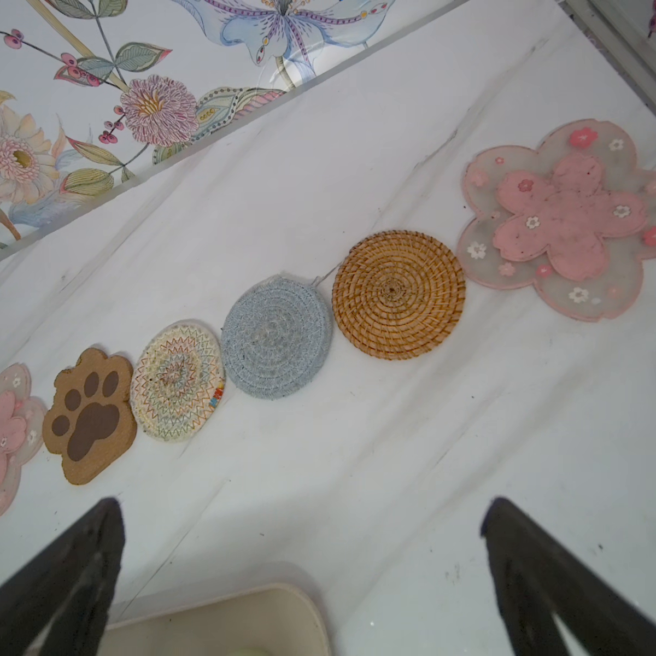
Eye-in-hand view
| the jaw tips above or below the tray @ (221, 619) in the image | Above. |
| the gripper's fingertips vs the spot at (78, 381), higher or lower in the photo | Lower. |
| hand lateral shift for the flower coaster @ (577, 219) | 0.21 meters right. |
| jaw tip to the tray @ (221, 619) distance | 0.25 meters. |
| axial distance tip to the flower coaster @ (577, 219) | 0.21 meters. |
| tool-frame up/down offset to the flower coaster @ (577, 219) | 0.02 meters up. |
